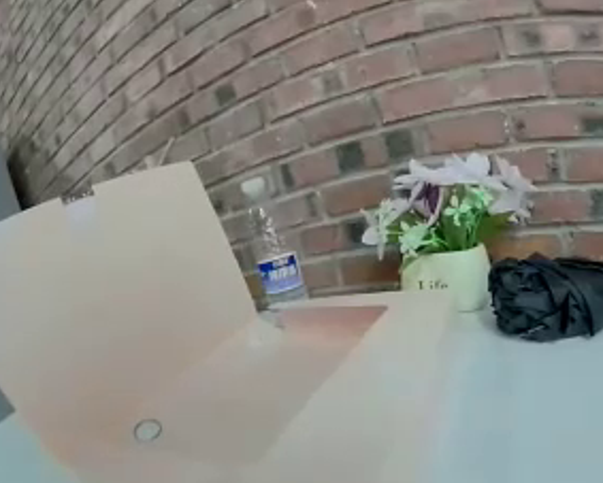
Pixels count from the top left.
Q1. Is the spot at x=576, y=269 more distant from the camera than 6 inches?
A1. Yep

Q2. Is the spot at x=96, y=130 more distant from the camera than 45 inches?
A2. Nope

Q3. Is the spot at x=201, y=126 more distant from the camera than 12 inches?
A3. Yep

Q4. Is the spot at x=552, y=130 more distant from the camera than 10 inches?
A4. Yep

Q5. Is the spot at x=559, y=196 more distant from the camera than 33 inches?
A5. Nope

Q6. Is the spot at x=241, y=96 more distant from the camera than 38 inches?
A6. Nope

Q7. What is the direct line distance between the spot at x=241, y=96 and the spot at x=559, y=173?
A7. 19.7 inches

